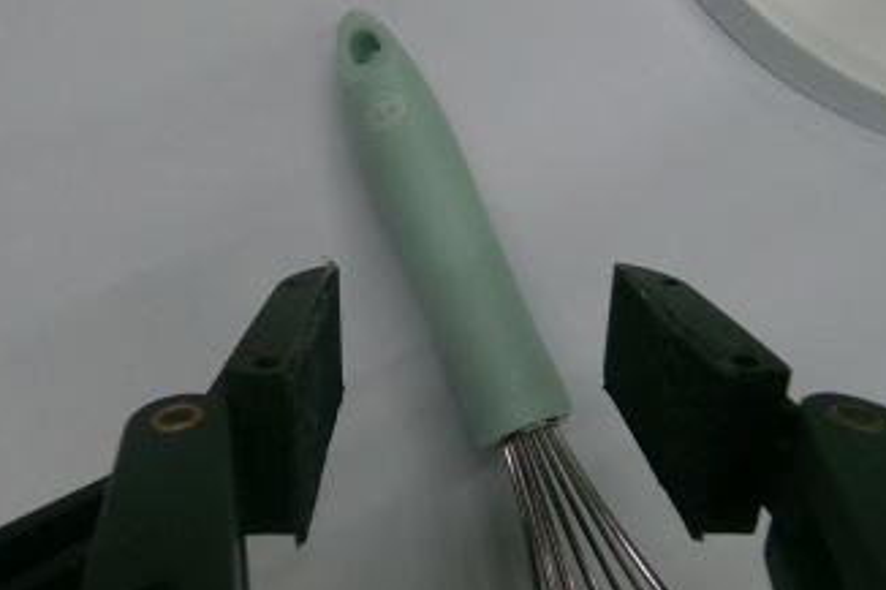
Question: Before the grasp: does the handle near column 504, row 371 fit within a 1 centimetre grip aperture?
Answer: no

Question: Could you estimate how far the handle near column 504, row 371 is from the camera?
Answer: about 12.2 centimetres

